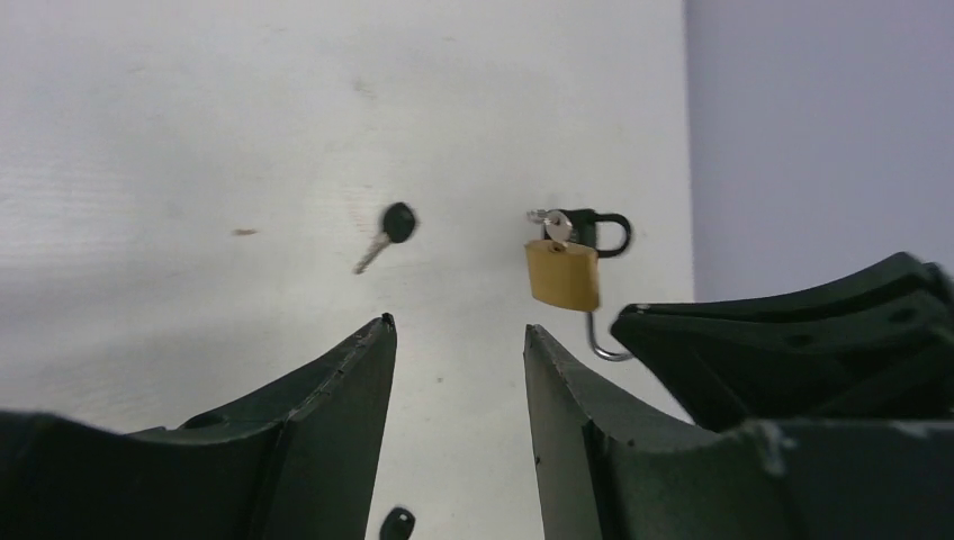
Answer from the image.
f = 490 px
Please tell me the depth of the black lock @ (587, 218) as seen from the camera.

46.0cm

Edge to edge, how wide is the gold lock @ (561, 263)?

3.3cm

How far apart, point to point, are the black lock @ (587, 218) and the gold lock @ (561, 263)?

24.7cm

